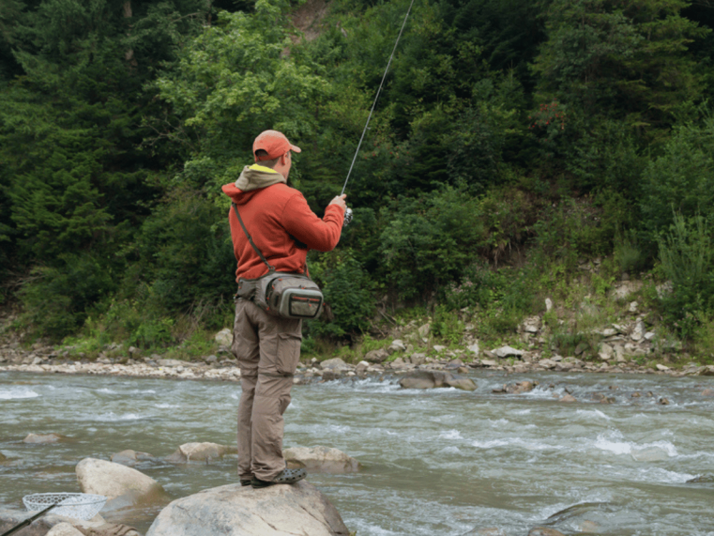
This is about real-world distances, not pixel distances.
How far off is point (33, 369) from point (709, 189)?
51.3ft

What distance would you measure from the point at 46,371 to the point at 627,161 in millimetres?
14461

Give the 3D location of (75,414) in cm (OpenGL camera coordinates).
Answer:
(-365, -190, -844)

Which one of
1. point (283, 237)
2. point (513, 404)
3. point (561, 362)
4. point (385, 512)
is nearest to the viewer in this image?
point (283, 237)

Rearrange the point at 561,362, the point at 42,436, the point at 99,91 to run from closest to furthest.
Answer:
the point at 42,436 → the point at 561,362 → the point at 99,91

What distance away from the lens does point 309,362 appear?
14.8 metres

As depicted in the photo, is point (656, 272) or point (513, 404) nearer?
point (513, 404)

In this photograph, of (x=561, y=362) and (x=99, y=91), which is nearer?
(x=561, y=362)

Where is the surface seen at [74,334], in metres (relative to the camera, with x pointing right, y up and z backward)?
(-8.48, -2.00, -19.51)

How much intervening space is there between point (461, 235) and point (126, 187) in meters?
12.9

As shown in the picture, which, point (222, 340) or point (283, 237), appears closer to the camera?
point (283, 237)

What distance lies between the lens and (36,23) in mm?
26774

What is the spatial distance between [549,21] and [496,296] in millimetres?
8067

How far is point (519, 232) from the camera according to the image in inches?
678

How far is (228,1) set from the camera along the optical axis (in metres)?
29.4

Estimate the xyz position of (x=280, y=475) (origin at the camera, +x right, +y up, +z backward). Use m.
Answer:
(-0.40, -1.08, -3.42)

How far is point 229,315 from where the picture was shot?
17.4 meters

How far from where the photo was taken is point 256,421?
3.23 meters

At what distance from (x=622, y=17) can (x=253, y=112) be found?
9189mm

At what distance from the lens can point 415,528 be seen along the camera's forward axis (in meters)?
3.88

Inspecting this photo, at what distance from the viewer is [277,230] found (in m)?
3.26

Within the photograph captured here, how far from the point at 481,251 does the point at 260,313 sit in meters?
14.5

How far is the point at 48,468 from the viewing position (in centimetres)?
535
